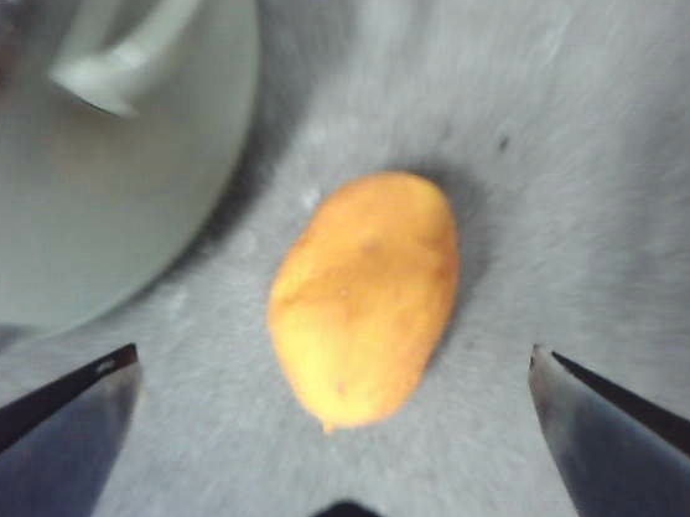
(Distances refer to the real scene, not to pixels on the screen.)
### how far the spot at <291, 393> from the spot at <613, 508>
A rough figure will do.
Roughly 6 inches.

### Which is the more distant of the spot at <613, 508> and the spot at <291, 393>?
The spot at <291, 393>.

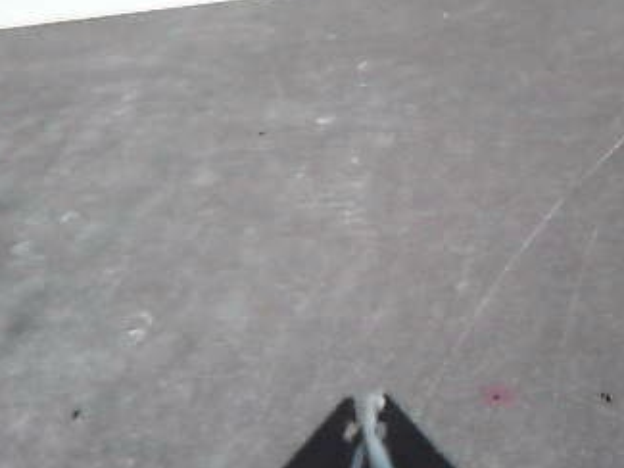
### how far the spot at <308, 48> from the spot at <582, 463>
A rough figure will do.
Roughly 17 inches.

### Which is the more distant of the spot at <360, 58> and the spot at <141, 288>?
The spot at <360, 58>.

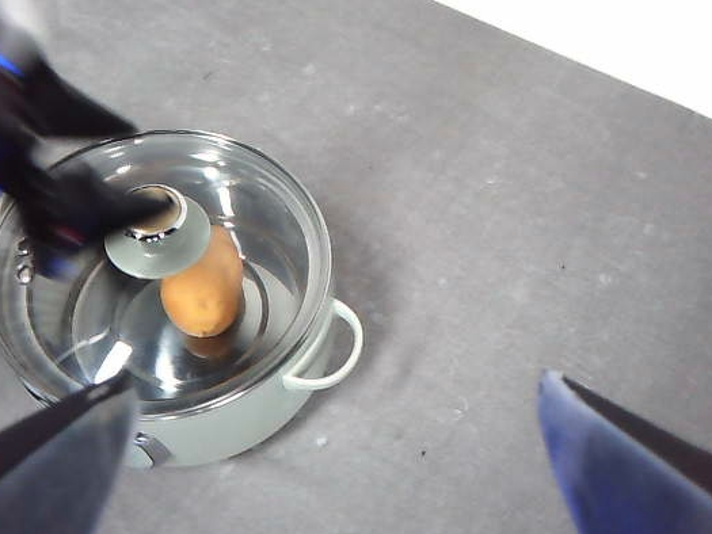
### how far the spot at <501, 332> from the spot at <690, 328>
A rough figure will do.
Roughly 7 inches.

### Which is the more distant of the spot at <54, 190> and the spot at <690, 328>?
The spot at <690, 328>.

